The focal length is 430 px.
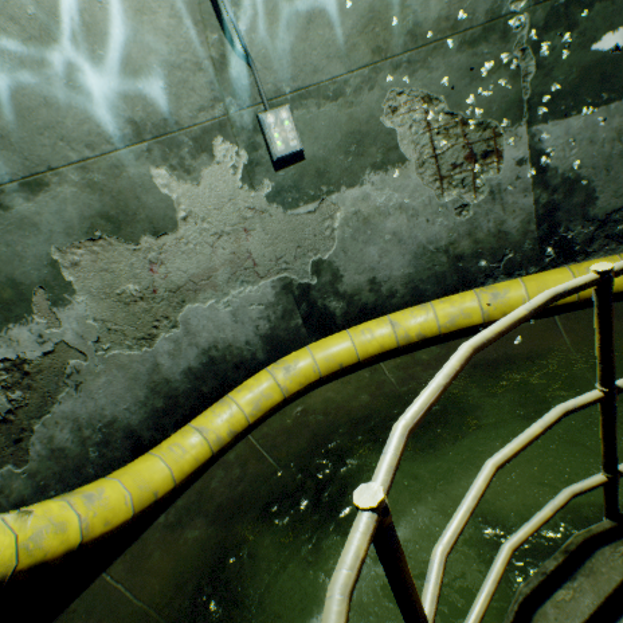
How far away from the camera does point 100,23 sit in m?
3.10

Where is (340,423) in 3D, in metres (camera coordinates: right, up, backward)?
(0.31, -1.17, -4.39)

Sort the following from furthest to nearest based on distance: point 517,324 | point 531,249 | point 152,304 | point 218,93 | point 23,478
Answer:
point 531,249 → point 152,304 → point 218,93 → point 23,478 → point 517,324

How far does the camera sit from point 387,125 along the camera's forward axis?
418 centimetres

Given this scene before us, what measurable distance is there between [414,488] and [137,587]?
2.34 m

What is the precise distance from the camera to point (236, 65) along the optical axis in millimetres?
3704

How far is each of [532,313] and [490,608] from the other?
2264mm

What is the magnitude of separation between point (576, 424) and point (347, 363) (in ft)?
7.29

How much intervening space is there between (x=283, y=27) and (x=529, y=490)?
165 inches

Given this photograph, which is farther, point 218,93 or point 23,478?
point 218,93

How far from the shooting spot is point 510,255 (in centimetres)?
468

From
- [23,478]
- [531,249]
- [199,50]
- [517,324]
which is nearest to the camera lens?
[517,324]

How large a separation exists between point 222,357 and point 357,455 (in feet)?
5.59

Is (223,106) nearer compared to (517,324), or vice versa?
(517,324)

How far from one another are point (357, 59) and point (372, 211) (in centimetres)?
136

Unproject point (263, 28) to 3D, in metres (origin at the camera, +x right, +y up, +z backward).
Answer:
(-0.37, 2.26, -3.58)

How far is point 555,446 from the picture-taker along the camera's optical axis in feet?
11.4

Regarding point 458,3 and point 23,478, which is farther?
point 458,3

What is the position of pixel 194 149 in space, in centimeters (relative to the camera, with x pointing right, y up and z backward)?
(-102, 141, -391)

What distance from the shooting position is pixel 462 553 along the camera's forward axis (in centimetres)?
294

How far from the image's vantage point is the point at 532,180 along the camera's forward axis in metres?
4.34

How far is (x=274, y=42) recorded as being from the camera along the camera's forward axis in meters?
3.67

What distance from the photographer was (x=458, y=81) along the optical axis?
400 centimetres
